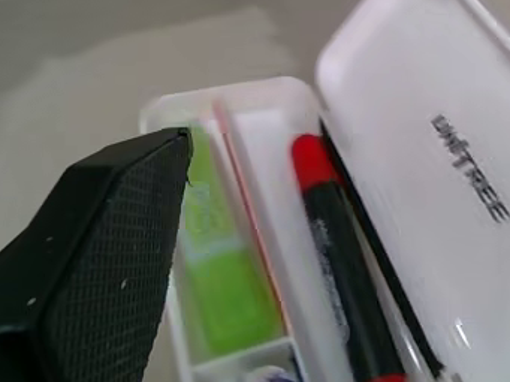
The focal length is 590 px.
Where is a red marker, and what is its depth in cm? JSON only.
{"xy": [371, 352], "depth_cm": 21.6}
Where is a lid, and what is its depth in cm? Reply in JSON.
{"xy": [461, 143], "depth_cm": 24.7}
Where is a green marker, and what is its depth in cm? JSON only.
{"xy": [238, 318], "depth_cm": 22.8}
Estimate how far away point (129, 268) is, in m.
0.074
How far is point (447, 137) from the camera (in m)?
0.252
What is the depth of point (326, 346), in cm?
23.4
